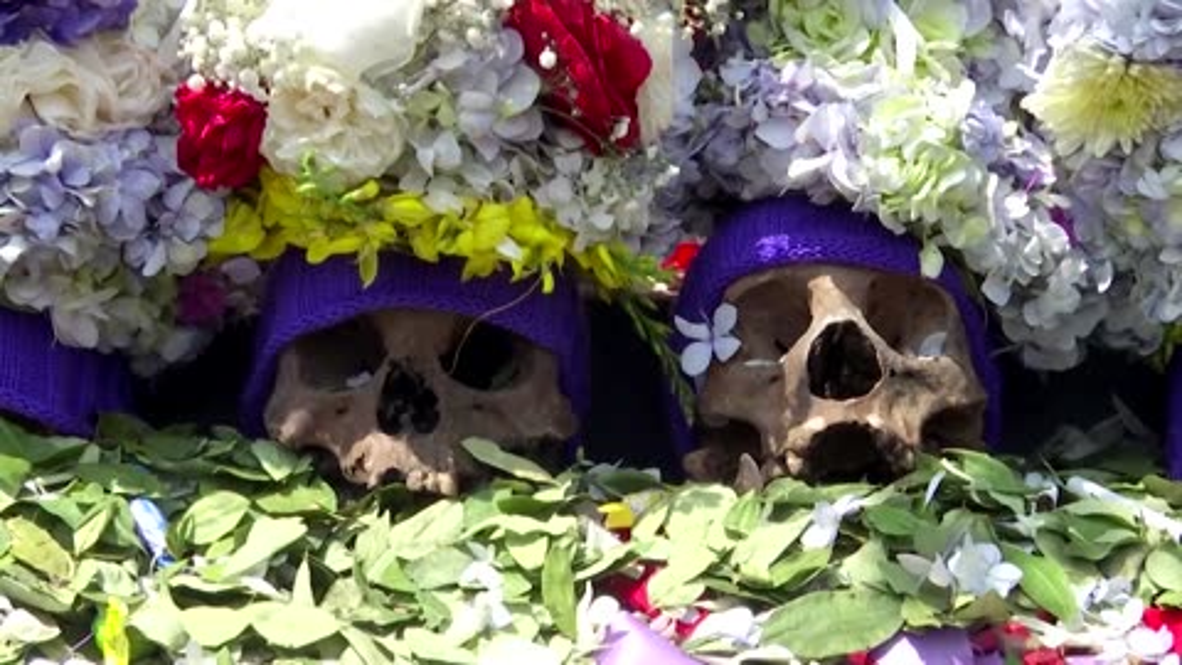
Q: the depth at the white carnation at pixel x=331, y=126?
[a] 9.4 feet
[b] 4.8 feet
A: b
Q: Distance of the white carnation at pixel x=331, y=126 relative to the green leaf at pixel x=560, y=587?
[a] 1.4 feet
[b] 0.7 feet
A: b
Q: Along the viewing direction, how far away is the human skull at pixel x=417, y=397?
[a] 1.9 feet
[b] 5.0 feet
[c] 3.1 feet
A: b
Q: Work out how far the purple knit hat at pixel x=412, y=289 is from the camera's viewpoint.
[a] 3.1 feet
[b] 4.9 feet
A: b
